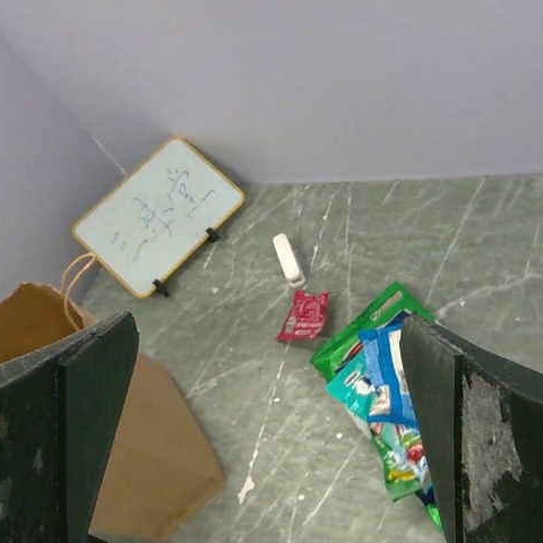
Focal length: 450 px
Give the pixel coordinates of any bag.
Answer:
[385, 385]
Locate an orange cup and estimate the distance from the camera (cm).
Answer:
I can't answer that: there isn't an orange cup in the photo.
